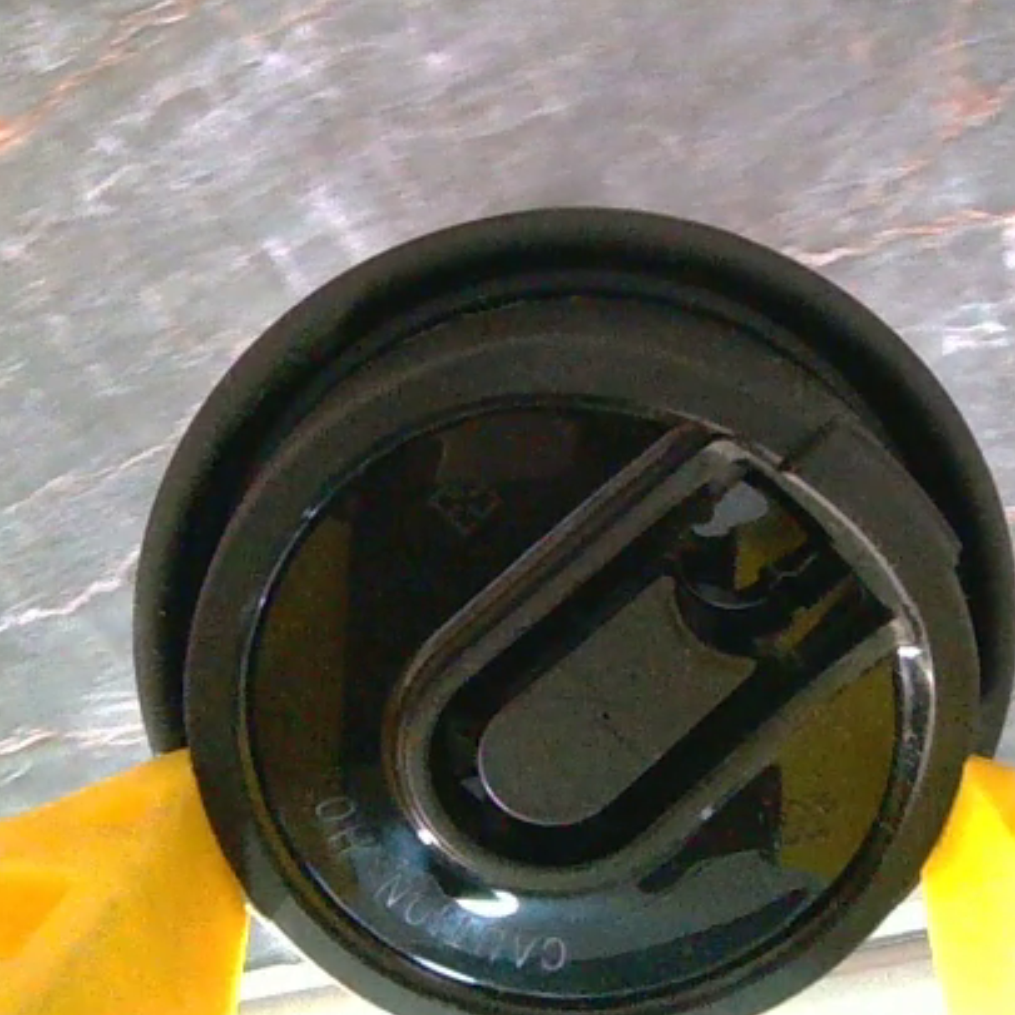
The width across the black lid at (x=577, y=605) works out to 78 millimetres.
